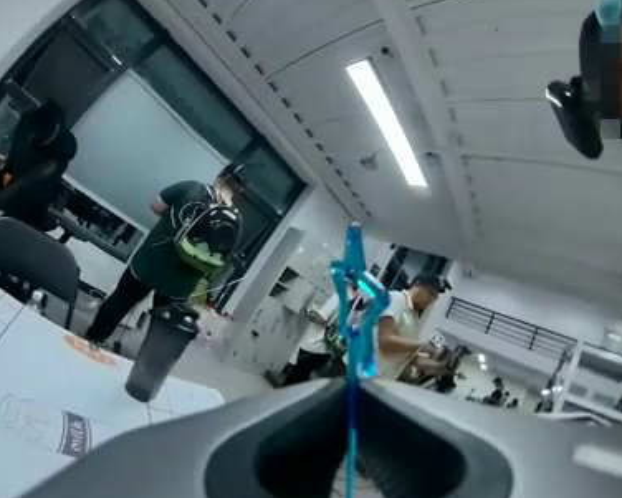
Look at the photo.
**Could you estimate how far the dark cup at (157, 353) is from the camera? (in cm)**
Roughly 42.8 centimeters.

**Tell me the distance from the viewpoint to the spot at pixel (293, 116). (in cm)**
Approximately 289.6 centimeters.

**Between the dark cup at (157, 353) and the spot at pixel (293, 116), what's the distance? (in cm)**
Looks like 306.6 centimeters.

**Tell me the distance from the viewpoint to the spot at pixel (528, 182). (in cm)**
Maybe 164.8 centimeters.

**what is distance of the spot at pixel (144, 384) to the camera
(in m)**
It's about 0.416 meters away.

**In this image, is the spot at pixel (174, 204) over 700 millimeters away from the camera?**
yes

